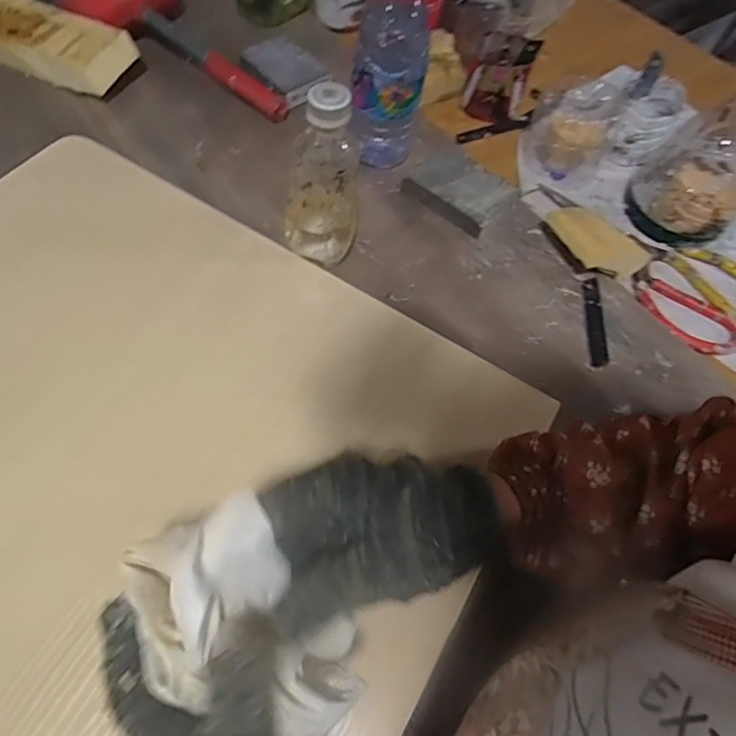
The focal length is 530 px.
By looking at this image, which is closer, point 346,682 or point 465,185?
point 346,682

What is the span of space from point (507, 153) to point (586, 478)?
17.23 inches

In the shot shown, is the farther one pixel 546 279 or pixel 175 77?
pixel 175 77

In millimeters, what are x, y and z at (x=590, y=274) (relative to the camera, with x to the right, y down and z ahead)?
(209, -91, 507)

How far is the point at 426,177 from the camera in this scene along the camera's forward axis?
513 mm

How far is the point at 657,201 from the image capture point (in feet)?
1.724

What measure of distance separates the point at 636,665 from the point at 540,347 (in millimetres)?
285

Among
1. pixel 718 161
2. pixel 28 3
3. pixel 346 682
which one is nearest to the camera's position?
pixel 346 682

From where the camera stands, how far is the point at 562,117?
534 millimetres

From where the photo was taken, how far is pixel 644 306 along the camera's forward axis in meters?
0.505

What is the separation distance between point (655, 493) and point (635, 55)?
66.3 centimetres

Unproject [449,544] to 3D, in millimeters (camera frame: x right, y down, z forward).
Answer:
(38, 83, 262)

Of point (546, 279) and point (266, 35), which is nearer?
point (546, 279)

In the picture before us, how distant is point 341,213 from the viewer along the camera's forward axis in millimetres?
440

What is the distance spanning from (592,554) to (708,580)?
62mm

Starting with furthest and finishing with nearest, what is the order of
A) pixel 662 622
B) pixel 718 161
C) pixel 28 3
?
1. pixel 28 3
2. pixel 718 161
3. pixel 662 622

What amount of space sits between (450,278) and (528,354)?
0.100m

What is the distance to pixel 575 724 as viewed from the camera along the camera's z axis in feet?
0.734

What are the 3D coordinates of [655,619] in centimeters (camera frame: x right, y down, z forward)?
(11.7, 10.2, 23.3)

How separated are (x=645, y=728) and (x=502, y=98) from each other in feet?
1.925

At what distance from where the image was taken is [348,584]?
0.251 metres

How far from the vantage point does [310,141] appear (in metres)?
0.372

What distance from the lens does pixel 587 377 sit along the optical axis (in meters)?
0.458
